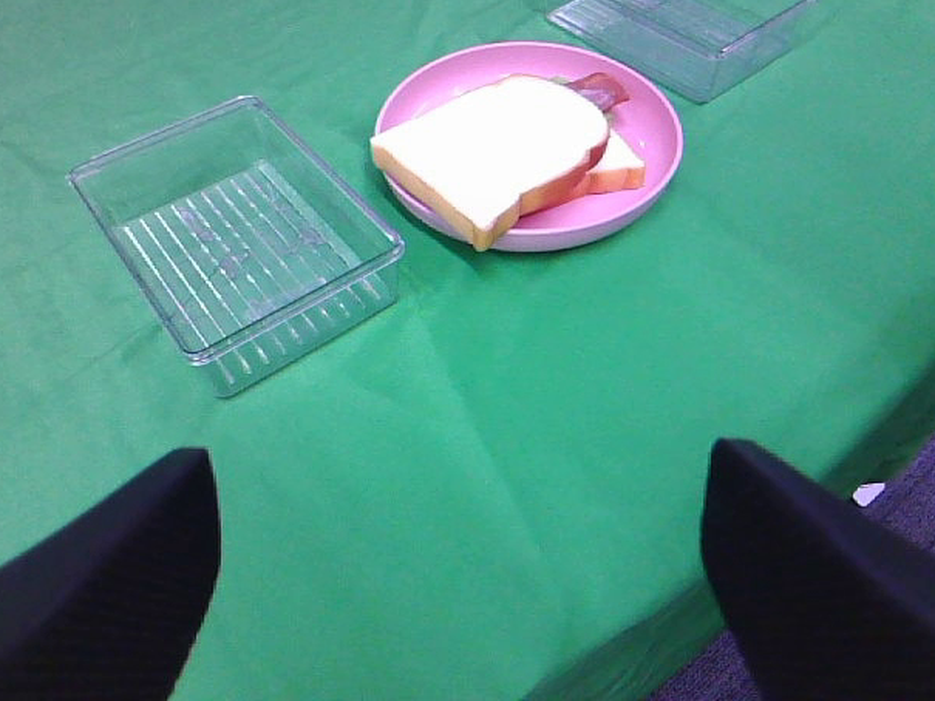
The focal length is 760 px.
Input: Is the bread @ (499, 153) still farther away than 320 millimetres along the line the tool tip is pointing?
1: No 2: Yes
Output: 2
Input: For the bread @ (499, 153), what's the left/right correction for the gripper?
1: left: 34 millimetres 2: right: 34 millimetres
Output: 2
